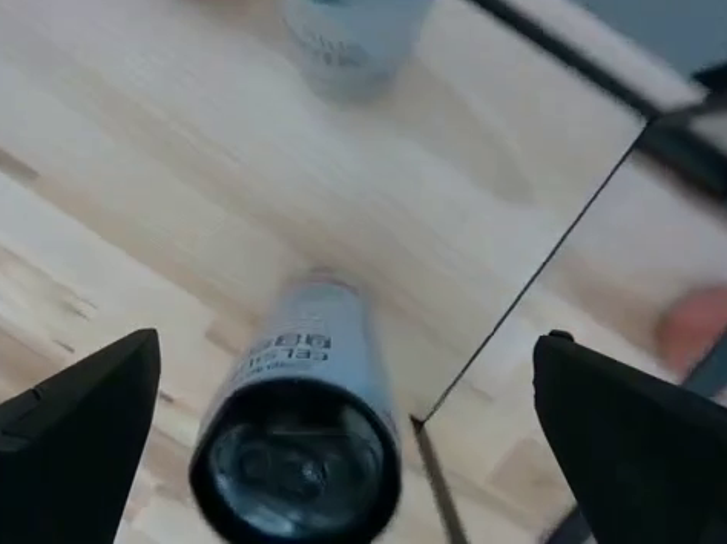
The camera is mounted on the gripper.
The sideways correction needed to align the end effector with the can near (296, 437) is 12 millimeters to the left.
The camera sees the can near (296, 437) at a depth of 123 millimeters.
